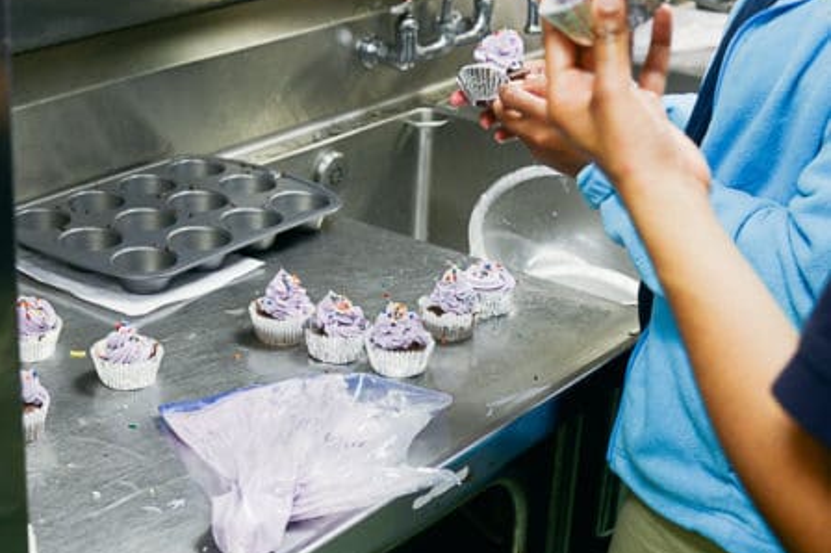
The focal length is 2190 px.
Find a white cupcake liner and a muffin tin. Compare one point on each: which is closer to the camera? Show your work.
White cupcake liner: at (125, 370), depth ≈ 181.4 cm
Muffin tin: at (171, 219), depth ≈ 211.1 cm
Depths: 181.4 < 211.1
Answer: white cupcake liner
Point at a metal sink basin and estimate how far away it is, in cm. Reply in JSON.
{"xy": [466, 193], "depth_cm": 254.4}
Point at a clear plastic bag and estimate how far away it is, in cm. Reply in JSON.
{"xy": [301, 455], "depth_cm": 169.8}
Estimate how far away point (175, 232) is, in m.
2.072
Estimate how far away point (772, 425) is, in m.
1.238
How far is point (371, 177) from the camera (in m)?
2.496
